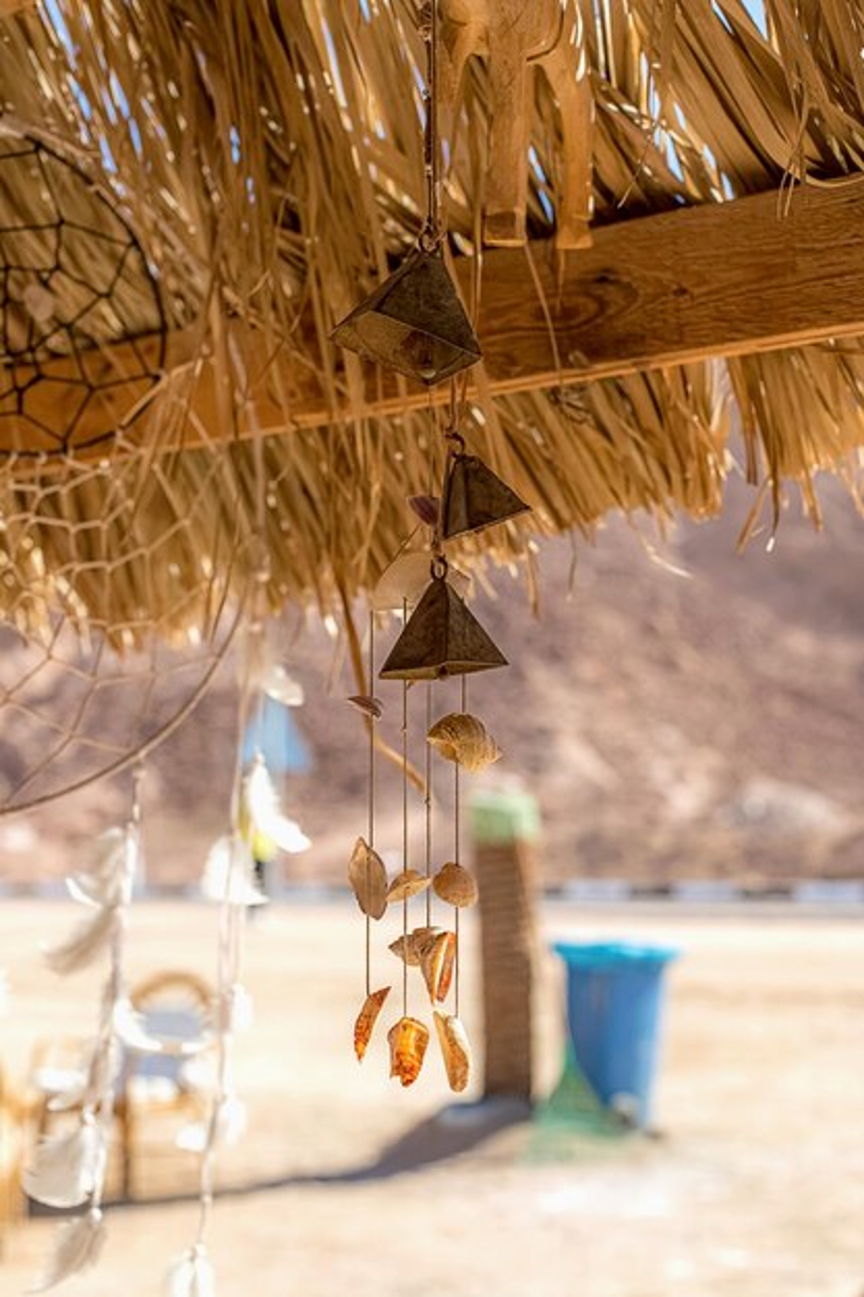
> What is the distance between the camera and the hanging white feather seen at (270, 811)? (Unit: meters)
1.849 m
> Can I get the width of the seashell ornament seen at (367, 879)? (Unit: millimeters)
19 mm
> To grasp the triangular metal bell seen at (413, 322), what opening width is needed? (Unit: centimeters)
6.2 cm
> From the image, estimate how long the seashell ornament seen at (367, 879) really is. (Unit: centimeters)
4.1 cm
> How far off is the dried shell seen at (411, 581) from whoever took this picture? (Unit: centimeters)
137.9 cm
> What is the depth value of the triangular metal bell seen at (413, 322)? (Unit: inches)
51.8 in
